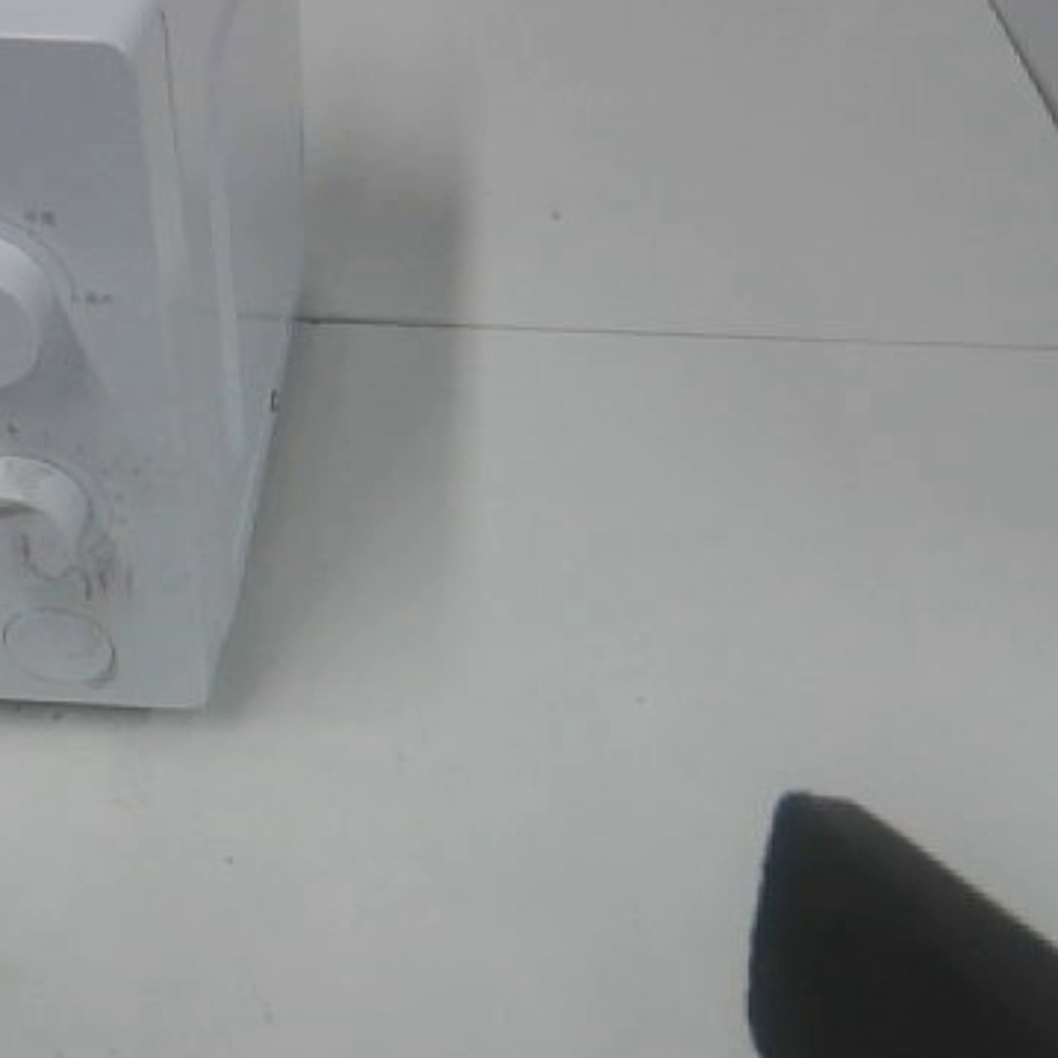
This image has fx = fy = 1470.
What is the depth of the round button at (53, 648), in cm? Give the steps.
Physical size ~ 3.5 cm
Edge pixels: (7, 648), (113, 648)
Size in the image = 113 - 7 = 106 px
Distance from the camera = focal length * physical size / size in the image = 1470 * 3.5 / 106 = 48.5 cm
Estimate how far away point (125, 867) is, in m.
0.462
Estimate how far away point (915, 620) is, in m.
0.536
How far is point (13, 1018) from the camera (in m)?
0.426
